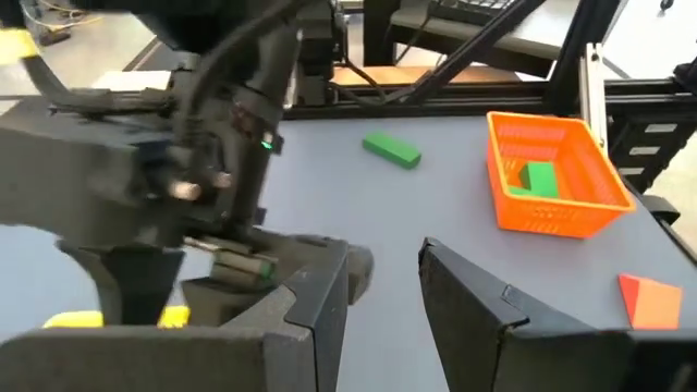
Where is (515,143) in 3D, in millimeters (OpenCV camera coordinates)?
(205, -70, 438)

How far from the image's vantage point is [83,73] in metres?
2.585

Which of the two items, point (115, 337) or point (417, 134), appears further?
point (417, 134)

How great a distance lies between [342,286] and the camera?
0.091m

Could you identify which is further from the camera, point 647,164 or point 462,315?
point 647,164

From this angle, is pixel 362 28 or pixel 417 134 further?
pixel 362 28

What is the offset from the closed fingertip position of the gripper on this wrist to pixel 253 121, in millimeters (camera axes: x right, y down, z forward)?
(-53, -53, 45)

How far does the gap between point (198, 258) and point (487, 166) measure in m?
0.352

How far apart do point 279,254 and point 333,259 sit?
80 millimetres

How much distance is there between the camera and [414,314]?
301 mm

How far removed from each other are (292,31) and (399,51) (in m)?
0.622

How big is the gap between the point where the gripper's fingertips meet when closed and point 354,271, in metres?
0.037

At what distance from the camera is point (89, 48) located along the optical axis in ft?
9.574

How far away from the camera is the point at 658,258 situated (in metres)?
0.341

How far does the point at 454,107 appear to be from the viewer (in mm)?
526

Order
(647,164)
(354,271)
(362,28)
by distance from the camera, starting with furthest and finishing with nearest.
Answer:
(362,28), (647,164), (354,271)

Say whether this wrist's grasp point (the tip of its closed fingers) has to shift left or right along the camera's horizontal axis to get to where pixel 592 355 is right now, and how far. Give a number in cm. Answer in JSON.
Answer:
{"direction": "right", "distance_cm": 1.6}

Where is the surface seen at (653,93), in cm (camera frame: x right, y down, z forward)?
(49.1, -17.2, 56.6)

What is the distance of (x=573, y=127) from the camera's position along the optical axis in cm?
41.6

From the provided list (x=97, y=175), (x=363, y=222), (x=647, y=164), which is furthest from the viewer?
(x=647, y=164)

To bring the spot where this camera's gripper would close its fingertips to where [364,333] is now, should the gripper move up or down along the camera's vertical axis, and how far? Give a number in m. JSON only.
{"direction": "down", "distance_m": 0.092}

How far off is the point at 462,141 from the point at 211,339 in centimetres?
48.8

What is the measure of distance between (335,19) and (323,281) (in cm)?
44.2

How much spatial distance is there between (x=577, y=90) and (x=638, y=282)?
0.321 m

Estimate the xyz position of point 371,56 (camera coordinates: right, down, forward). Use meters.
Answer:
(0.043, -0.299, 0.736)

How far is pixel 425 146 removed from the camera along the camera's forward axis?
476mm

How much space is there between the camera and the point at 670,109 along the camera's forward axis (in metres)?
0.537
